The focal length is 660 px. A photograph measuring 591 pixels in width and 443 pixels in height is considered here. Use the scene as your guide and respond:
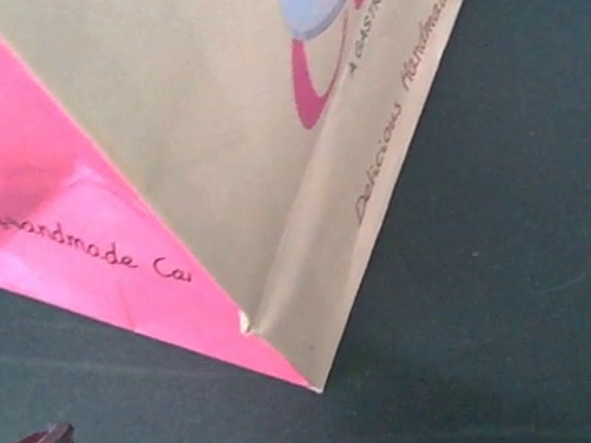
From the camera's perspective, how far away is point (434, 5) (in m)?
0.186

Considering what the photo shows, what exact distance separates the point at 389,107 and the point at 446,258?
0.143ft

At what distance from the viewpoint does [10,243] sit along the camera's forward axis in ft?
0.566

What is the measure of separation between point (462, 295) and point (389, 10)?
0.074m

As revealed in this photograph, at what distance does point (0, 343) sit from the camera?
0.188 meters

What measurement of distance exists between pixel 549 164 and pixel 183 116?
0.444 feet

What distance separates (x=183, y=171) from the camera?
0.080 m

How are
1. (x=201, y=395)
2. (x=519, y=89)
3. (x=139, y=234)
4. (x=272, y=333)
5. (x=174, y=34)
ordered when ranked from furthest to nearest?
(x=519, y=89)
(x=201, y=395)
(x=139, y=234)
(x=272, y=333)
(x=174, y=34)

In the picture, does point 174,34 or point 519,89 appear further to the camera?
point 519,89

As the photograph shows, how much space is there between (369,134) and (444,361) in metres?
0.061

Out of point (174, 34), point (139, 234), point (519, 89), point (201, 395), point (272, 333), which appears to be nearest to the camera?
point (174, 34)

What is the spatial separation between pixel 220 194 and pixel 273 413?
91 mm

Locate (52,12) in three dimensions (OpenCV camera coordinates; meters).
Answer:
(-0.019, -0.017, 0.055)

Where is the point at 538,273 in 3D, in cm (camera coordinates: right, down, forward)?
(6.5, 1.4, 16.9)

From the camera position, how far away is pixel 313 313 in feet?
0.482

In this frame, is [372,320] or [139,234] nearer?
[139,234]

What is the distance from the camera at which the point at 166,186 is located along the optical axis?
0.077 metres

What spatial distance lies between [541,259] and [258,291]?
92 millimetres

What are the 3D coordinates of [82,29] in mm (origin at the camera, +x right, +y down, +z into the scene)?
(-18, -17, 59)

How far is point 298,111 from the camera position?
114 millimetres

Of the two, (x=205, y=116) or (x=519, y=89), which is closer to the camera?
(x=205, y=116)

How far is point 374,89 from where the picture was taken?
0.159 metres

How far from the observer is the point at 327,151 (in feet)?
0.443
